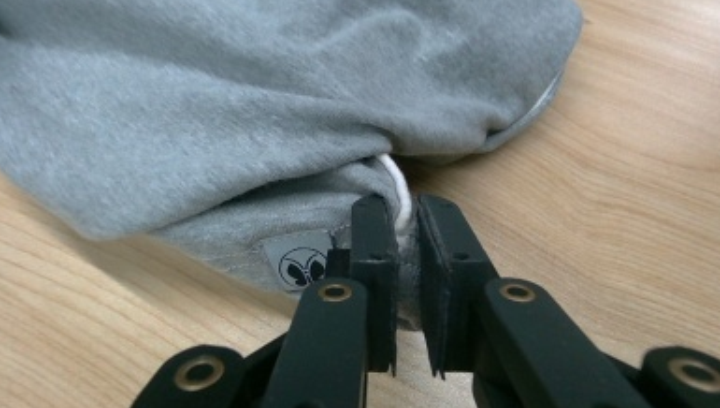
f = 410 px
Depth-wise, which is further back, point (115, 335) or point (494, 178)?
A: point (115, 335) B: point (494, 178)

B: point (494, 178)

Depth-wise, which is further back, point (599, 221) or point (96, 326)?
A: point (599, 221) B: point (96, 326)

A: point (599, 221)

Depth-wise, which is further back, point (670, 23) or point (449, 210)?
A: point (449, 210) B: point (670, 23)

B: point (670, 23)

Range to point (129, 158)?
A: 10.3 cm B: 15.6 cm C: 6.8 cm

A: 10.3 cm

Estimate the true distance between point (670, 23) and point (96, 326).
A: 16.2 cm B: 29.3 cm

B: 29.3 cm

